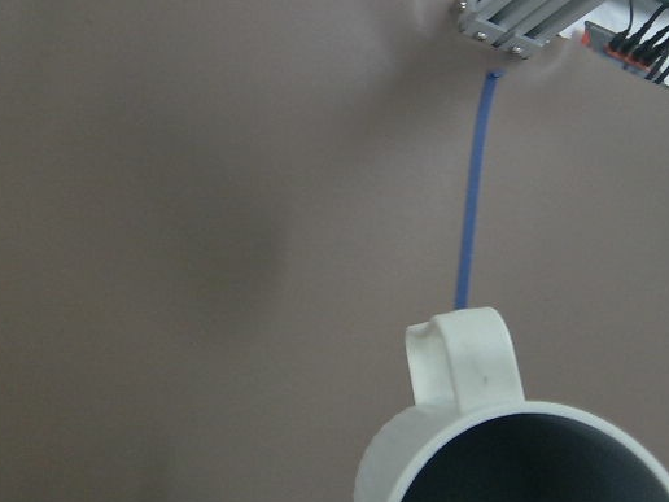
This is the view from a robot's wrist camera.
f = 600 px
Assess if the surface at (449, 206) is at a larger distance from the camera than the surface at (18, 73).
yes
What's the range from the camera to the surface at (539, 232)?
0.440 m
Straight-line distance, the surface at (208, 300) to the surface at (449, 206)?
0.177 m
